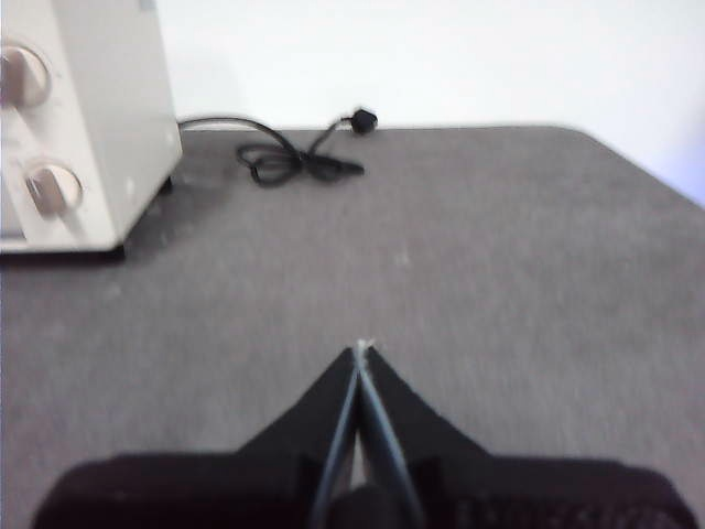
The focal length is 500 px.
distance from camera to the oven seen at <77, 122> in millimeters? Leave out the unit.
323
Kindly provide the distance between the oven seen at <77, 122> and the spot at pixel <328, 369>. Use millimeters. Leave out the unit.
298
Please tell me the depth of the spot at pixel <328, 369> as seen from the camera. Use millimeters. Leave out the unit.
112
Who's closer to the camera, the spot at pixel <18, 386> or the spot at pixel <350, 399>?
spot at pixel <350, 399>
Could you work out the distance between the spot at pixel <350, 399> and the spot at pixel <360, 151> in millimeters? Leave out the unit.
579
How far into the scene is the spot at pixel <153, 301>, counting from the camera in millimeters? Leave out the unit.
362
